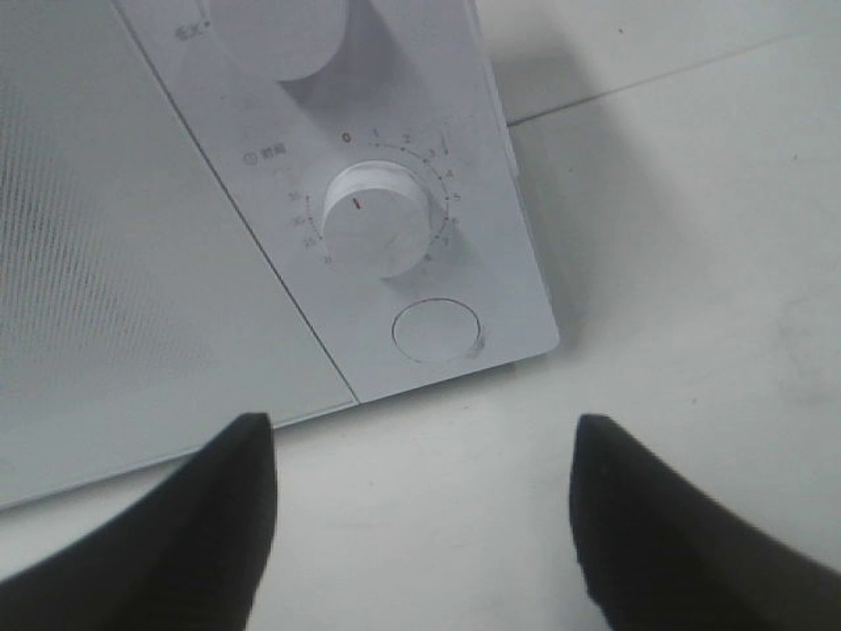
Which one is deeper in the image, the round button near [436, 330] or the timer dial near [379, 218]?
Answer: the round button
From this photo, how wide is the timer dial near [379, 218]? A rough figure will do.
Answer: approx. 4 cm
How much is the width of the round button near [436, 330]? A rough figure will do.
Answer: approx. 4 cm
